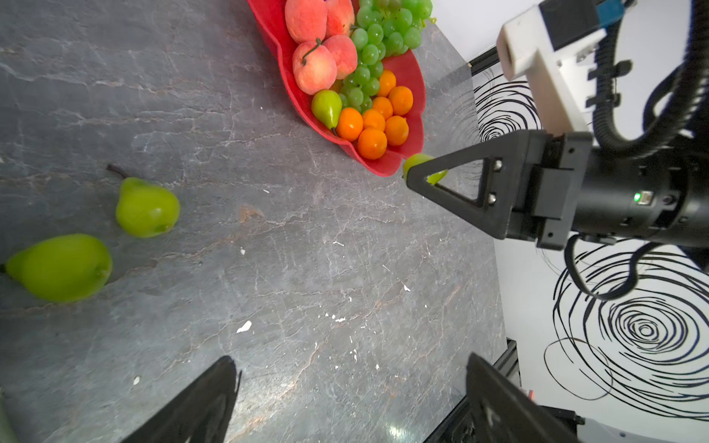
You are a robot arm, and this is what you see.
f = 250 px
[request] What two moves in the plane at right angles to the fingers would put the TCP in line with the pear located at (418, 161)? (Unit: inches) Use signs: + is right and up.
[reply] [+2.2, +1.5]
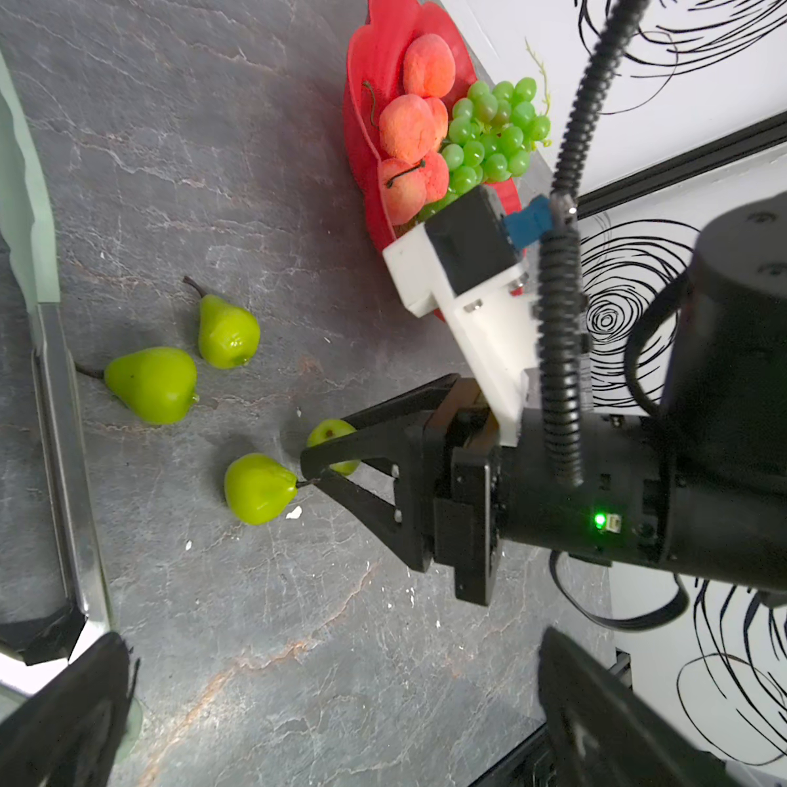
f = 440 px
[request] What two moves in the plane at right angles to the fingers would put the TCP in line with the red fruit bowl located at (360, 136)? (Unit: inches) Use signs: + is right and up.
[reply] [+0.6, +3.9]
